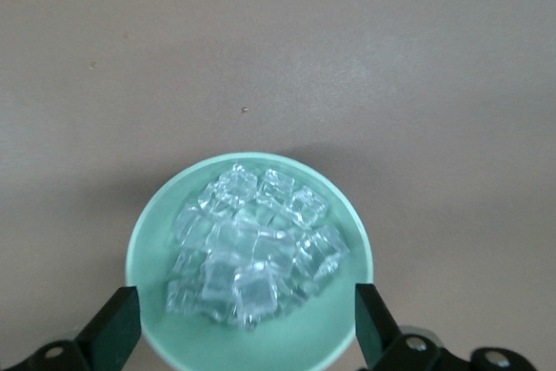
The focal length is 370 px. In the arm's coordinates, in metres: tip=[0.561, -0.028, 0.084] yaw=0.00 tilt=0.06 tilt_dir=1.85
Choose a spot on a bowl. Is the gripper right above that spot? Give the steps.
Bowl: at (289, 349)
Spot straight below the gripper: (254, 248)
Gap right in the image ≈ 0.021 m
Gap up in the image ≈ -0.059 m
Image right, in the arm's axes = (cos(yaw), sin(yaw)) = (cos(0.00), sin(0.00)) = (1.000, 0.000)
Image up, in the arm's axes = (-sin(yaw), cos(yaw)) = (0.000, 1.000)
Move = gap right · image right + gap up · image up = 0.021 · (1.000, 0.000) + (-0.059) · (0.000, 1.000) = (0.021, -0.059) m
New position = tip + move = (0.561, -0.028) + (0.021, -0.059) = (0.582, -0.087) m
Distance to move = √(0.021² + (-0.059)²) = 0.063 m
Lined up (within 0.02 m)? 0.063 ≥ 0.02, so no
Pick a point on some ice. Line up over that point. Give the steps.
Ice: at (306, 208)
Spot straight below the gripper: (254, 248)
Gap right in the image ≈ 0.031 m
Gap up in the image ≈ 0.027 m
Image right, in the arm's axes = (cos(yaw), sin(yaw)) = (cos(0.00), sin(0.00)) = (1.000, 0.000)
Image up, in the arm's axes = (-sin(yaw), cos(yaw)) = (0.000, 1.000)
Move = gap right · image right + gap up · image up = 0.031 · (1.000, 0.000) + 0.027 · (0.000, 1.000) = (0.031, 0.027) m
New position = tip + move = (0.561, -0.028) + (0.031, 0.027) = (0.592, -0.001) m
Distance to move = √(0.031² + 0.027²) = 0.041 m
Lined up before moving (within 0.02 m)? 0.041 ≥ 0.02, so no
